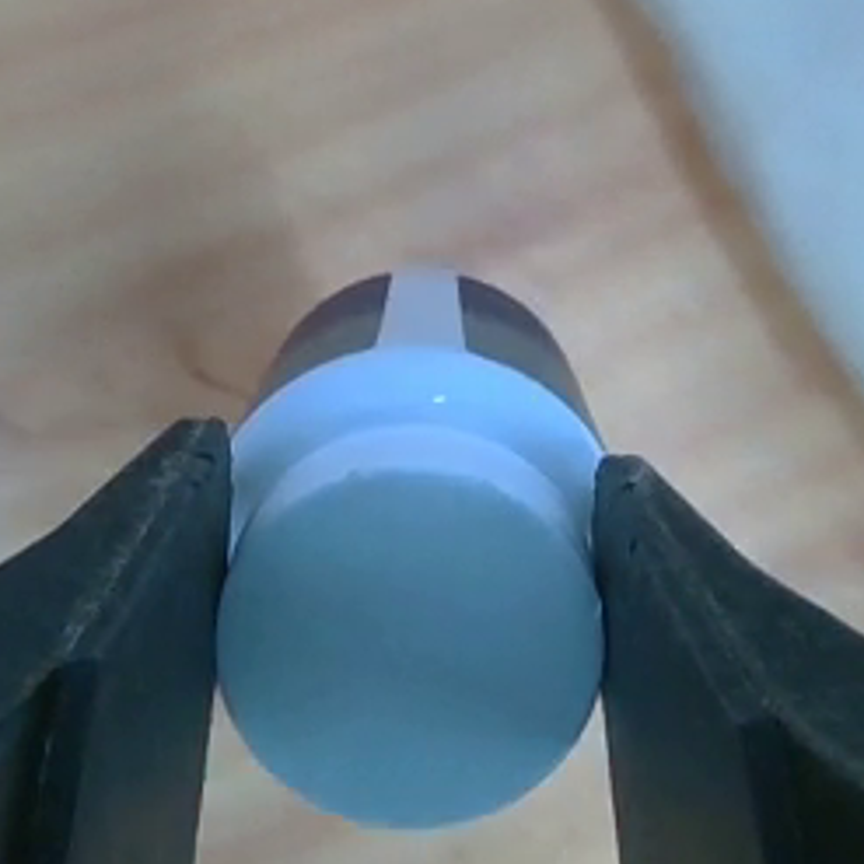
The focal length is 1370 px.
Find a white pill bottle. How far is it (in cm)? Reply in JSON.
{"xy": [411, 606], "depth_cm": 13.3}
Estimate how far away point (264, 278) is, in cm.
28.6
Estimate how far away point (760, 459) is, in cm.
31.4
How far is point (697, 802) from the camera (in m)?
0.091
